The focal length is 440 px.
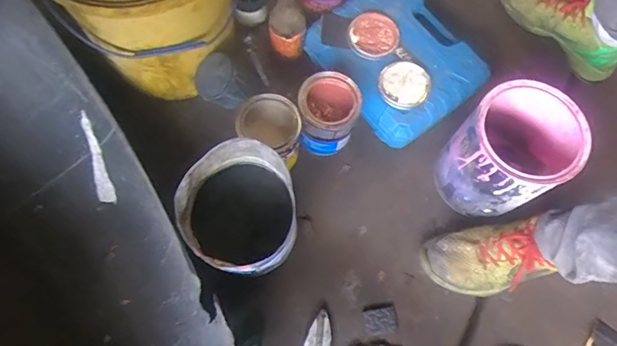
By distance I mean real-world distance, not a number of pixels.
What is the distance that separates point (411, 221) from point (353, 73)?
10.94 inches

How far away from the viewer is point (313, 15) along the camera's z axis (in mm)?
833

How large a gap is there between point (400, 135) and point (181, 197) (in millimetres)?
379

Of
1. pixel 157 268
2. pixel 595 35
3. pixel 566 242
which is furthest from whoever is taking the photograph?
pixel 595 35

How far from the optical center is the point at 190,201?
1.972 feet

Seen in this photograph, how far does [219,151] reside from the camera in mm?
600

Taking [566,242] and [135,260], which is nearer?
[566,242]

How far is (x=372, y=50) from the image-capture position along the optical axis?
781 millimetres

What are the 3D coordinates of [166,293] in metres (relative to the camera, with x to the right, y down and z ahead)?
(-0.219, 0.185, 0.679)

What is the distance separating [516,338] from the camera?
0.722 metres

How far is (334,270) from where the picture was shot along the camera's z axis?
2.411 feet

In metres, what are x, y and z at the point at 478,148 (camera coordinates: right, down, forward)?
(0.239, -0.035, 0.622)

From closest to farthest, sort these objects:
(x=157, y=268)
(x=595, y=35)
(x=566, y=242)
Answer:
1. (x=566, y=242)
2. (x=157, y=268)
3. (x=595, y=35)

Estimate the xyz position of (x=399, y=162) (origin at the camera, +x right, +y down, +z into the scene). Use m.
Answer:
(0.166, -0.020, 0.806)

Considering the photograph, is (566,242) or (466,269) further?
(466,269)

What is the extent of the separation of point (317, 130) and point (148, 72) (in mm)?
291

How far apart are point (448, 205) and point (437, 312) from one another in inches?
7.25

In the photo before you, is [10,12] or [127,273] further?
[127,273]

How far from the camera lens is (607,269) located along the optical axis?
59.3cm

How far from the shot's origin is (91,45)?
67.4cm

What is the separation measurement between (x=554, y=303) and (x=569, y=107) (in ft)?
1.076

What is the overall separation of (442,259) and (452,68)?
338mm

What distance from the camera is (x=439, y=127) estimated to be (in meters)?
0.816
